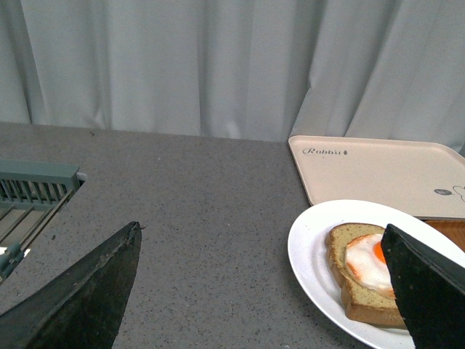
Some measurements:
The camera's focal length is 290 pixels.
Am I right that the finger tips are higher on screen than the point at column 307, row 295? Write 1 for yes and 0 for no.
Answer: 1
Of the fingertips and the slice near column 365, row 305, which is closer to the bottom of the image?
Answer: the slice near column 365, row 305
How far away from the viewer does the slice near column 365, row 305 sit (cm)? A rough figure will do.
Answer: around 29 cm
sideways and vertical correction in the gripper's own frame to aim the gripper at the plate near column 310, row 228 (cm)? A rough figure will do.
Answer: right by 10 cm / down by 19 cm
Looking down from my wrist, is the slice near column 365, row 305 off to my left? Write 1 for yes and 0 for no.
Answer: 0
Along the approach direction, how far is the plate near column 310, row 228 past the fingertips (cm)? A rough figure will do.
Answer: around 23 cm
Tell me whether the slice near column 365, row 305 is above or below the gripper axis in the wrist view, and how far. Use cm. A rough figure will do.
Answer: down by 18 cm
